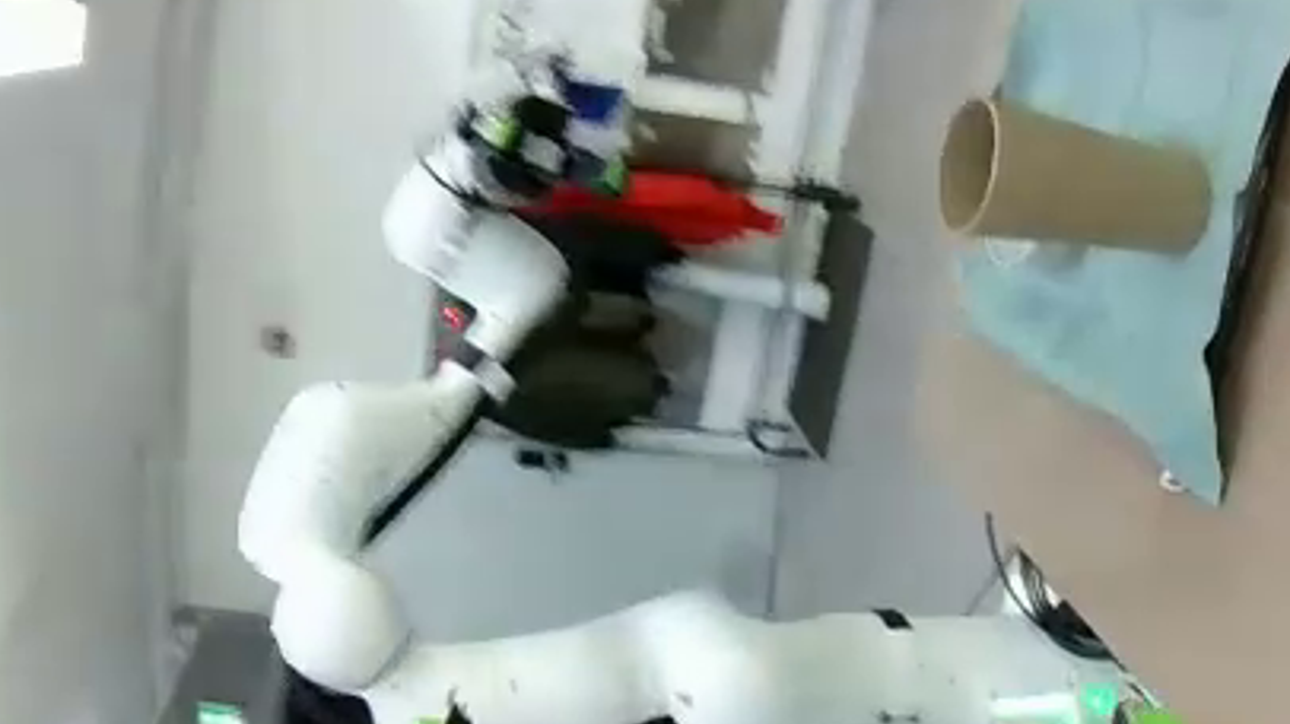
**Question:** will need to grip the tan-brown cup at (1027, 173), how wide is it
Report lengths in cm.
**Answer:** about 6.6 centimetres

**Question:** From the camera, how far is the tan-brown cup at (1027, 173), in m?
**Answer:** about 0.627 metres

